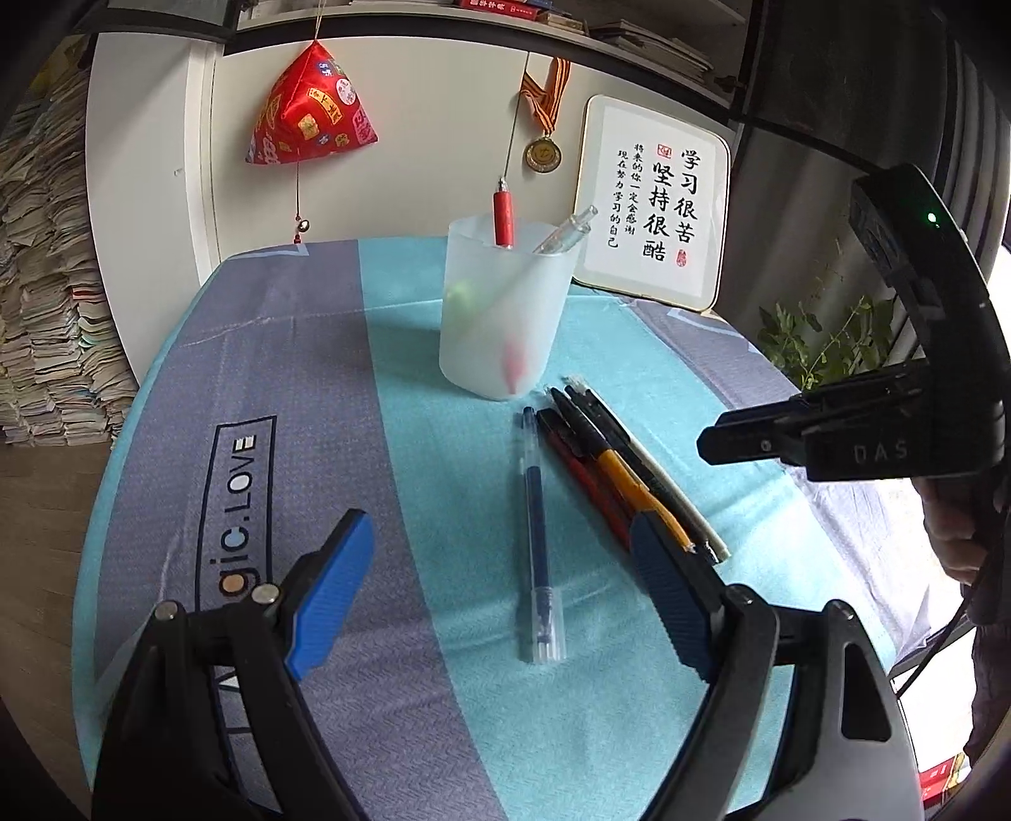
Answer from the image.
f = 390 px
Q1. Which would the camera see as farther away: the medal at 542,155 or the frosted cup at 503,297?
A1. The farther one is the medal.

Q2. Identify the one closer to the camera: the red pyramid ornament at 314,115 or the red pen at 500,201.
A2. Closer: the red pen

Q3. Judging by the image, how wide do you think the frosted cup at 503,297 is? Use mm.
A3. My estimate is 66 mm.

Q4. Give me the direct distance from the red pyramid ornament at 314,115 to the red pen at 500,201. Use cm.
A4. approx 35.7 cm

